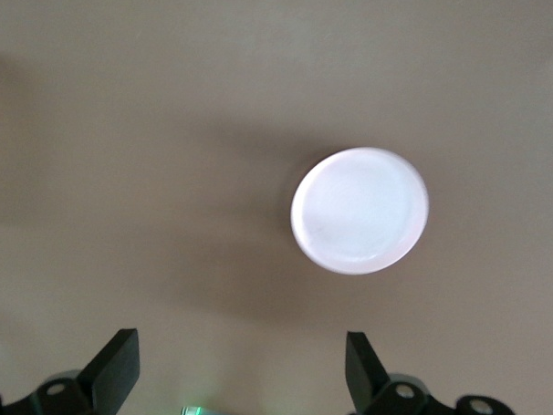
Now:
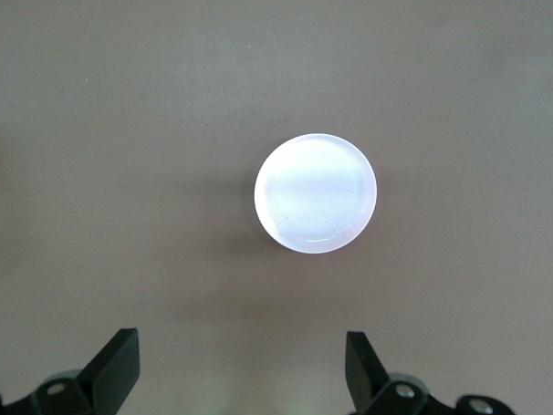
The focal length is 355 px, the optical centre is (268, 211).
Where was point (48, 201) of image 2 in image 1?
[73, 156]
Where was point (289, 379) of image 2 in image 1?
[282, 383]
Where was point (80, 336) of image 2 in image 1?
[82, 296]
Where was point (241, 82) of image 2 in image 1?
[308, 74]
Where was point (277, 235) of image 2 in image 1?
[307, 244]
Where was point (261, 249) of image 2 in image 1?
[286, 254]
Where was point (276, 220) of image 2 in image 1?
[310, 228]
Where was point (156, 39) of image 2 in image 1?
[225, 4]
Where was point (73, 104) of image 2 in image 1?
[118, 58]
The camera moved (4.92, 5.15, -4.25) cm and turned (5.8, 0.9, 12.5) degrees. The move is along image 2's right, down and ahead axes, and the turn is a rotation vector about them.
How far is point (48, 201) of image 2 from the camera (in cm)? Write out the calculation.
Same point in image 1: (73, 156)
Lens distortion: small
With the camera's turn undone = (73, 156) rotated by (-5.8, -0.9, -12.5) degrees = (63, 236)
Disparity in y = 236 − 201 = 35 px
Pixels from centre = 236 − 211 = 25 px
Depth = (focal length × move down − pixels from centre × move ahead) ÷ disparity = (355 × 5.15 − 25 × (-4.25)) ÷ 35 = (1828.25 − (-106.25)) ÷ 35 = 1934.5 ÷ 35 = 55.3 cm
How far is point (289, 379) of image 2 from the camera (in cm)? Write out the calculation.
Same point in image 1: (282, 383)
Lens distortion: small
With the camera's turn undone = (282, 383) rotated by (-5.8, -0.9, -12.5) degrees = (320, 422)
Disparity in y = 422 − 379 = 43 px
Pixels from centre = 422 − 211 = 211 px
Depth = (focal length × move down − pixels from centre × move ahead) ÷ disparity = (355 × 5.15 − 211 × (-4.25)) ÷ 43 = (1828.25 − (-896.75)) ÷ 43 = 2725 ÷ 43 = 63.4 cm
